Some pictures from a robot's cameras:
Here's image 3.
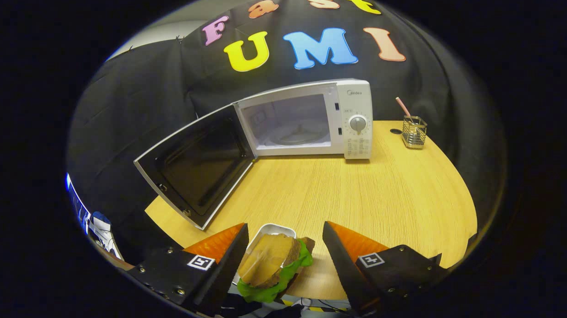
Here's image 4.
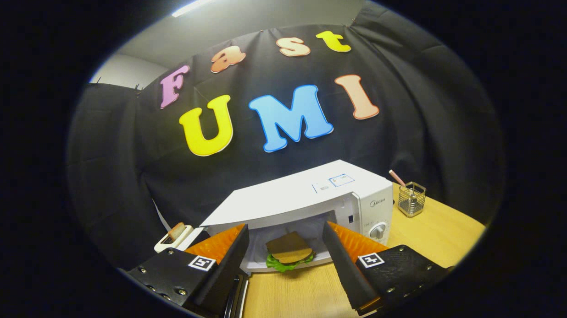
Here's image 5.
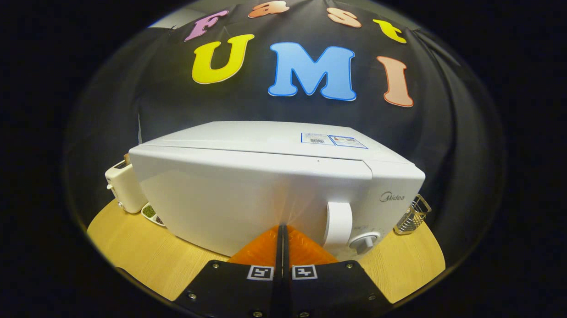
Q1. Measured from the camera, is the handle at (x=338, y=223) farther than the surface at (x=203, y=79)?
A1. No

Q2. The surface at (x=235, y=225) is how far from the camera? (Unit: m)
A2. Approximately 0.146 meters

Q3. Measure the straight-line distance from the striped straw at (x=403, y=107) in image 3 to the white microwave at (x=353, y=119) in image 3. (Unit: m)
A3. Approximately 0.266 meters

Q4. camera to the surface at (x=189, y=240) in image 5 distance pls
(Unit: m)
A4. Approximately 0.208 meters

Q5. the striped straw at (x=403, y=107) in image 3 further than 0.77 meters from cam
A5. No

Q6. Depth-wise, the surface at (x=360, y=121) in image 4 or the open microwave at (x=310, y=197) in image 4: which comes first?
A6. The open microwave at (x=310, y=197) in image 4

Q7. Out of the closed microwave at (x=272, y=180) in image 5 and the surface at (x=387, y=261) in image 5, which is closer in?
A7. The closed microwave at (x=272, y=180) in image 5

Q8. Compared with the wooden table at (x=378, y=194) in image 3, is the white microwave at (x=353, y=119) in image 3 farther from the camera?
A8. Yes

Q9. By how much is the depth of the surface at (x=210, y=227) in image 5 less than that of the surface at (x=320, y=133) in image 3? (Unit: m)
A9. 0.317 meters

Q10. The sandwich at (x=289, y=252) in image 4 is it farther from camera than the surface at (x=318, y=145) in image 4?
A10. No

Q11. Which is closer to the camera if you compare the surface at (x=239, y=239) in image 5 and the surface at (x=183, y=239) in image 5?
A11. The surface at (x=239, y=239) in image 5

